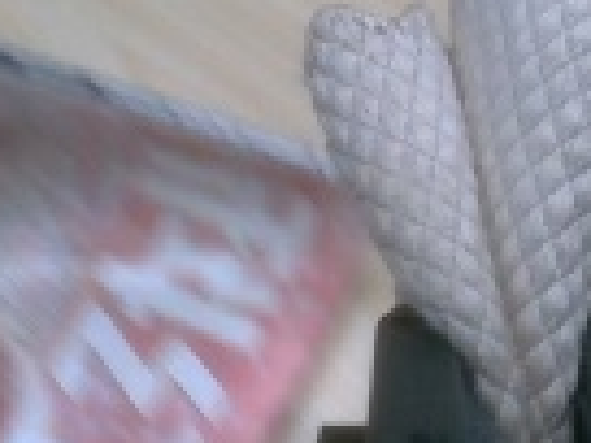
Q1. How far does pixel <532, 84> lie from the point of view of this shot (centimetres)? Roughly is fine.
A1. About 9 centimetres.

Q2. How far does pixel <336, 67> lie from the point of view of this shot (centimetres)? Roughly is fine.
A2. About 10 centimetres.

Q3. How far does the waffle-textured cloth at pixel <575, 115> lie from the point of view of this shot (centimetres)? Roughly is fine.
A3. About 9 centimetres.

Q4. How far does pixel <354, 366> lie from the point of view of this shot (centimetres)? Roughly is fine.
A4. About 22 centimetres.

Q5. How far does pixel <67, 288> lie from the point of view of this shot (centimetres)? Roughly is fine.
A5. About 23 centimetres.

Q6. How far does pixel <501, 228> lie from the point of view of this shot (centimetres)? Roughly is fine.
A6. About 9 centimetres.

